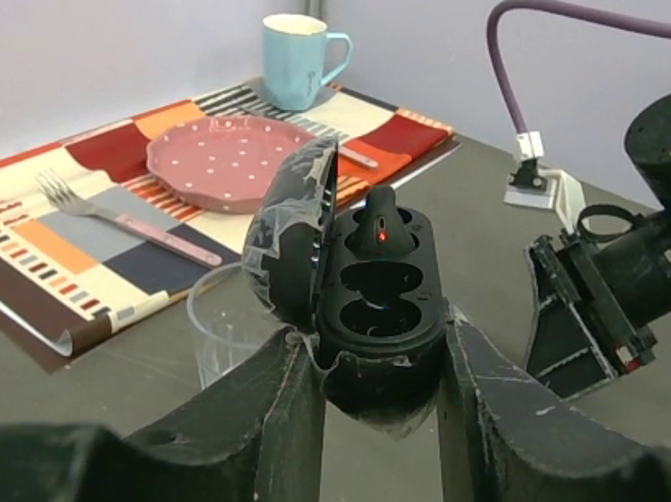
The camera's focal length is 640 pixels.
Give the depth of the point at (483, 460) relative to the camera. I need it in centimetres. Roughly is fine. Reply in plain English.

The point at (483, 460) lies at roughly 7 cm from the camera.

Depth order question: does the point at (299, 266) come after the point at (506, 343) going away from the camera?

Nope

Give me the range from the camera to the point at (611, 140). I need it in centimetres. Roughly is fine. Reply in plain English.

In camera coordinates, the point at (611, 140) has a depth of 79 cm.

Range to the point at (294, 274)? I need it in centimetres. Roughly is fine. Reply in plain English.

In camera coordinates, the point at (294, 274) has a depth of 11 cm.

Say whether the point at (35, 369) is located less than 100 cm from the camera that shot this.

Yep

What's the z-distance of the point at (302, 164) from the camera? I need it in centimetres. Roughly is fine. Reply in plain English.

From the viewpoint of this photo, the point at (302, 164) is 12 cm away.

